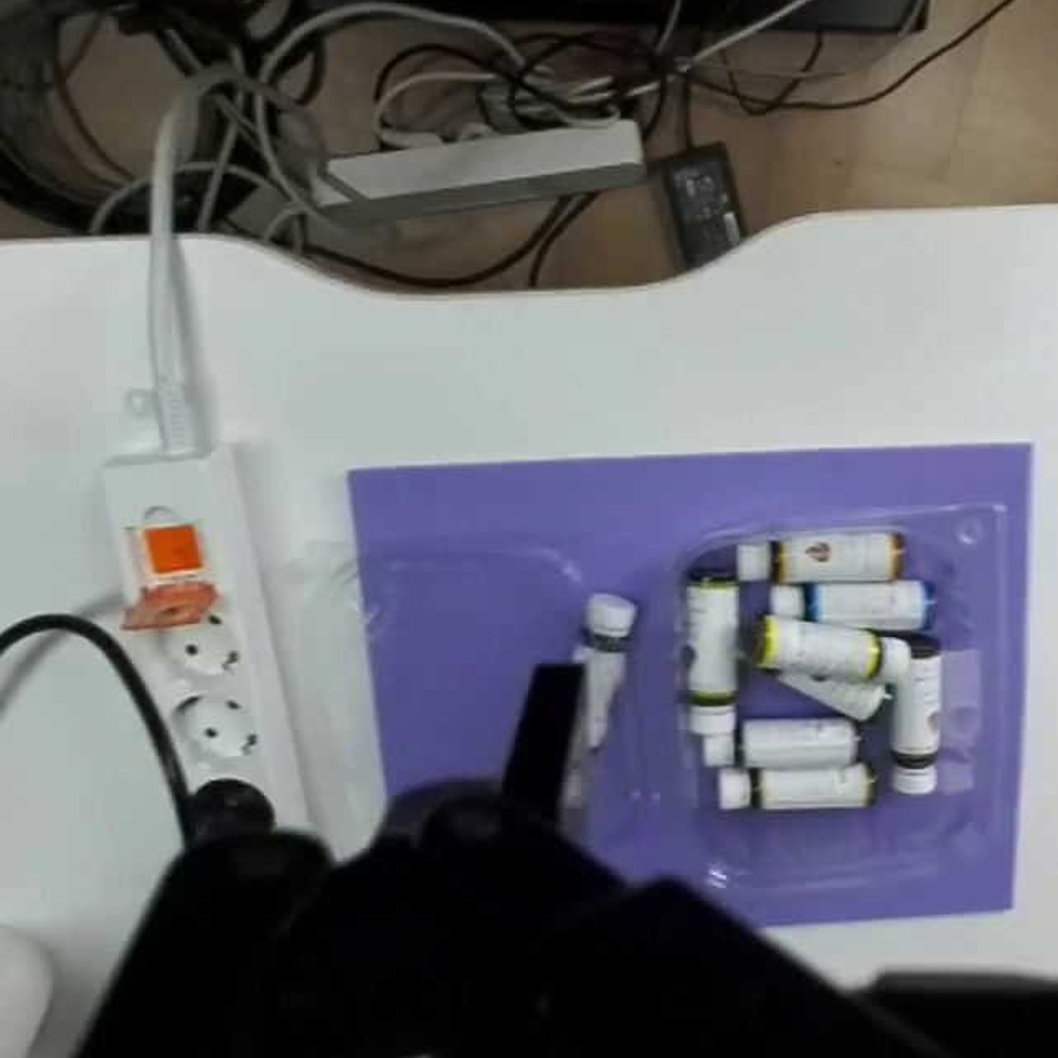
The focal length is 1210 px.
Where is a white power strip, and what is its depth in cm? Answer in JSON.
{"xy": [543, 164], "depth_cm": 116.4}
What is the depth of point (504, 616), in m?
0.583
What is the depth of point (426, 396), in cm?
55.1
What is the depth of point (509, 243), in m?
1.239
